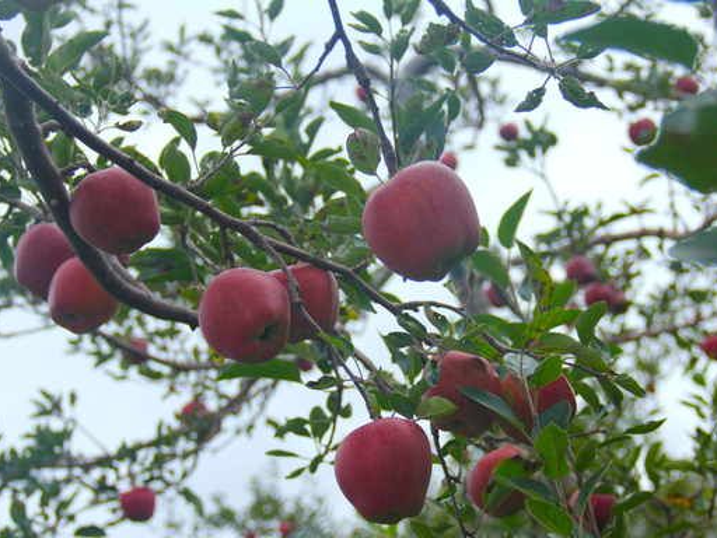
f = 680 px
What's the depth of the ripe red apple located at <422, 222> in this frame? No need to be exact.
about 18 inches

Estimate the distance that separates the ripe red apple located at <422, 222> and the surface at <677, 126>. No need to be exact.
about 11 inches

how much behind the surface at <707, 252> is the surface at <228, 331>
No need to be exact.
about 10 inches

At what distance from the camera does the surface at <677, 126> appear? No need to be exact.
about 8 inches

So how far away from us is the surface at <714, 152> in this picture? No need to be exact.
about 8 inches

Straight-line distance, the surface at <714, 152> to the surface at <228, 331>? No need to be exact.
about 14 inches

